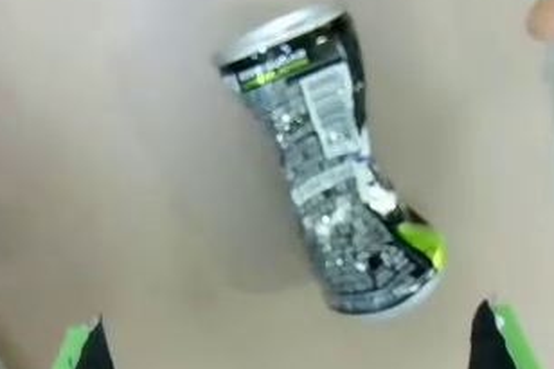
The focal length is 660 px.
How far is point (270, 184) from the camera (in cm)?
26.6
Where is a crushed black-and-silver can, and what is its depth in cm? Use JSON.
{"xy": [294, 69], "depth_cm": 20.6}
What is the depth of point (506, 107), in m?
0.269
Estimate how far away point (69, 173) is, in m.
0.255
